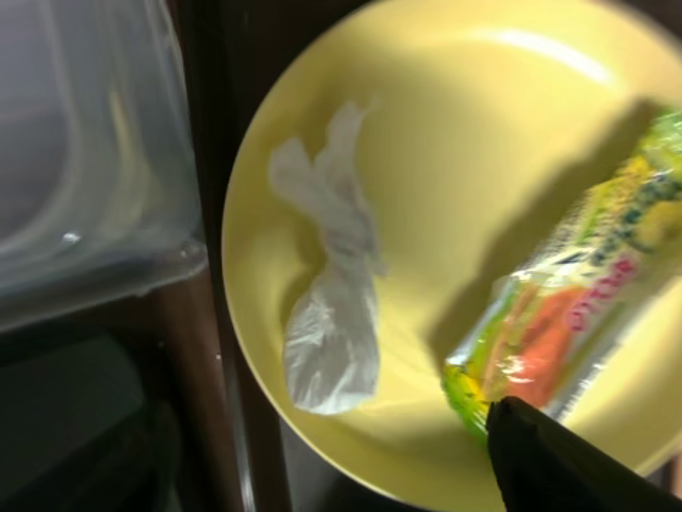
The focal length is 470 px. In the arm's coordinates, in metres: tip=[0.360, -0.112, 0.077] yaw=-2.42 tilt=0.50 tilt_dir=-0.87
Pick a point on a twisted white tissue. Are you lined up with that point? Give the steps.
Twisted white tissue: pixel (330, 346)
Where the gripper would land: (323, 370)
Offset right in the image ~ 0.002 m
Offset up in the image ~ 0.007 m
Image right, in the arm's axes = (cos(yaw), sin(yaw)) = (cos(-2.42), sin(-2.42)) = (-0.751, -0.661)
Image up, in the arm's axes = (-sin(yaw), cos(yaw)) = (0.661, -0.751)
Move = offset right * image right + offset up * image up = 0.002 * (-0.751, -0.661) + 0.007 * (0.661, -0.751) = (0.003, -0.007) m
New position = tip + move = (0.360, -0.112) + (0.003, -0.007) = (0.363, -0.119) m
Length of the move = sqrt(0.003**2 + (-0.007)**2) = 0.008 m
Lined up (within 0.02 m)? 0.008 < 0.02, so yes
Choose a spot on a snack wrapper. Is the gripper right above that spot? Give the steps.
Snack wrapper: pixel (632, 235)
Where the gripper would land: (323, 370)
Offset right in the image ~ 0.110 m
Offset up in the image ~ 0.045 m
Image right, in the arm's axes = (cos(yaw), sin(yaw)) = (cos(-2.42), sin(-2.42)) = (-0.751, -0.661)
Image up, in the arm's axes = (-sin(yaw), cos(yaw)) = (0.661, -0.751)
Move = offset right * image right + offset up * image up = 0.110 * (-0.751, -0.661) + 0.045 * (0.661, -0.751) = (-0.053, -0.107) m
New position = tip + move = (0.360, -0.112) + (-0.053, -0.107) = (0.307, -0.219) m
Length of the move = sqrt((-0.053)**2 + (-0.107)**2) = 0.119 m
Lined up (within 0.02 m)? 0.119 >= 0.02, so no
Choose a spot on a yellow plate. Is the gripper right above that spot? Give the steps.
Yellow plate: pixel (499, 83)
Where the gripper would land: (323, 370)
Offset right in the image ~ 0.066 m
Offset up in the image ~ 0.103 m
Image right, in the arm's axes = (cos(yaw), sin(yaw)) = (cos(-2.42), sin(-2.42)) = (-0.751, -0.661)
Image up, in the arm's axes = (-sin(yaw), cos(yaw)) = (0.661, -0.751)
Move = offset right * image right + offset up * image up = 0.066 * (-0.751, -0.661) + 0.103 * (0.661, -0.751) = (0.019, -0.121) m
New position = tip + move = (0.360, -0.112) + (0.019, -0.121) = (0.379, -0.233) m
Length of the move = sqrt(0.019**2 + (-0.121)**2) = 0.122 m
Lined up (within 0.02 m)? 0.122 >= 0.02, so no
